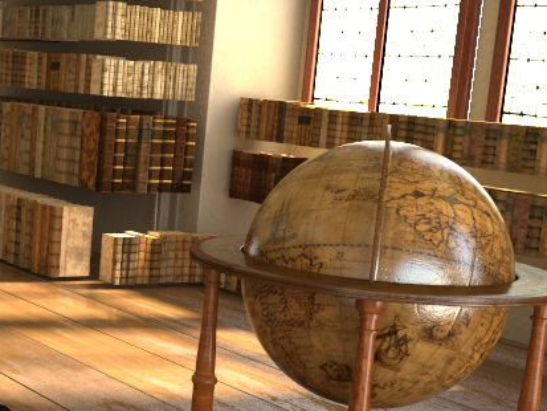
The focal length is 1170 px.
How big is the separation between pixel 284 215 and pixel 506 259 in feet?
2.36

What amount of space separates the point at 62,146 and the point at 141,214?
1041 mm

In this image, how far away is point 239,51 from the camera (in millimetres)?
9480

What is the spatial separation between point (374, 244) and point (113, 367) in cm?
300

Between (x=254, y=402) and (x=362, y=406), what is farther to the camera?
(x=254, y=402)

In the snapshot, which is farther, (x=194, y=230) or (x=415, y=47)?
(x=194, y=230)

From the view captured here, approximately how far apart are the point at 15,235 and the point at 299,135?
7.71 feet

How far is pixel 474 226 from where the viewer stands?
12.4ft

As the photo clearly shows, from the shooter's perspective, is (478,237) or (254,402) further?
(254,402)

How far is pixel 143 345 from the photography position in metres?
6.87

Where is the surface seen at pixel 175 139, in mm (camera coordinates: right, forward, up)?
(-759, 9134, 507)

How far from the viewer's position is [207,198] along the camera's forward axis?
9469mm

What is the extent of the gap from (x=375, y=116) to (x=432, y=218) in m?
4.63

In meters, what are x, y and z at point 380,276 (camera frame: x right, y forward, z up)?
(0.32, 3.65, -0.22)

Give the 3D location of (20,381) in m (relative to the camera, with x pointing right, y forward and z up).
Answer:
(-1.27, 5.77, -0.88)

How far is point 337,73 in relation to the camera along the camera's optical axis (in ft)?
31.3

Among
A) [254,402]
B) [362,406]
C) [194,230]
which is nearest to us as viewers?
[362,406]

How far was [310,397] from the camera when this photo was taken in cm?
607

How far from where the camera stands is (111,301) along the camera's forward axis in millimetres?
8161

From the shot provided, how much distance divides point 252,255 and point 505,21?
15.6 ft

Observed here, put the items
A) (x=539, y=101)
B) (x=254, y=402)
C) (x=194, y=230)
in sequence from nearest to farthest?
(x=254, y=402)
(x=539, y=101)
(x=194, y=230)

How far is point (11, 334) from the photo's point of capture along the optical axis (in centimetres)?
680

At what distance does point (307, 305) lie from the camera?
146 inches
